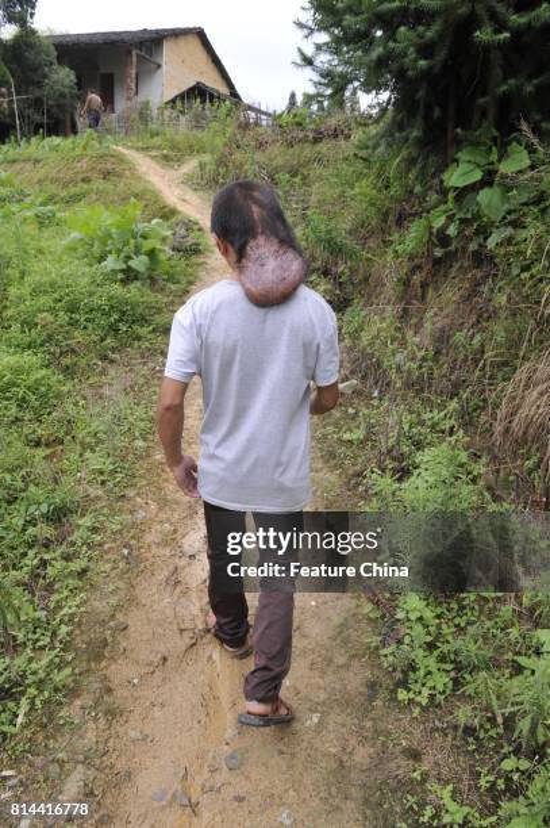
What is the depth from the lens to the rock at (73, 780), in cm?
234.4
